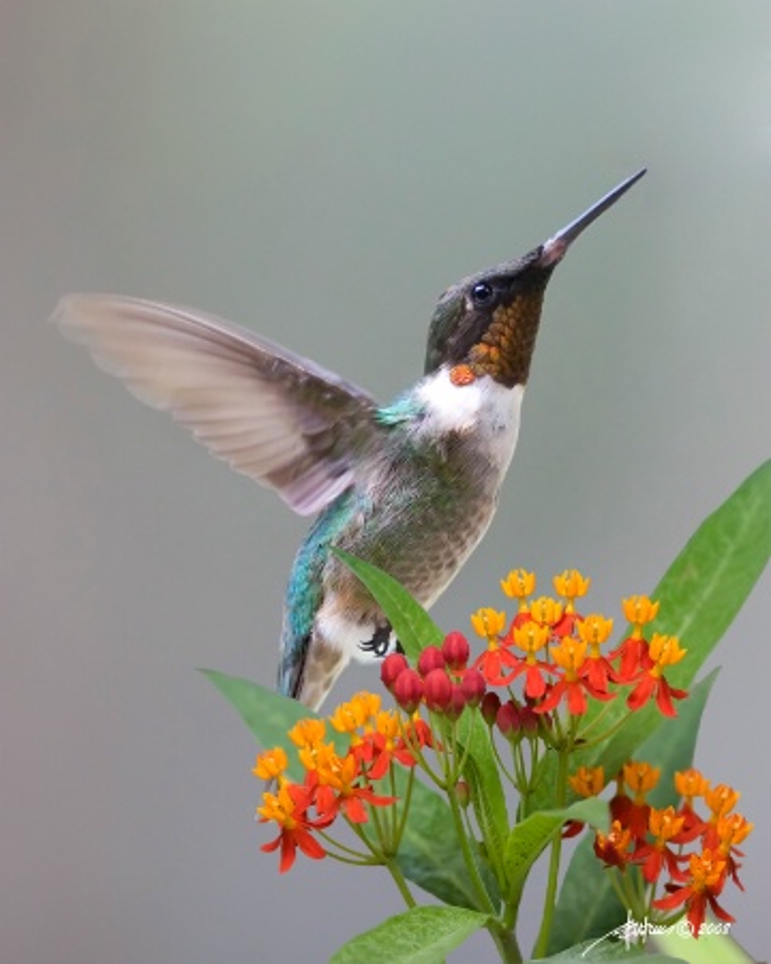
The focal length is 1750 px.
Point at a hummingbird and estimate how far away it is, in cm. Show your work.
Pixel: (350, 440)
Edge pixels: (54, 320), (512, 448)
Size in the image = √((512 − 54)² + (448 − 320)²) = 476 px
Real size ≈ 5.7 cm
Distance from the camera = focal length × real size ÷ size in the image = 1750 × 5.7 ÷ 476 = 21.0 cm
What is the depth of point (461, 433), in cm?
20.8
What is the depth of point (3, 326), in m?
0.226
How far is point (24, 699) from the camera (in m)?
0.226
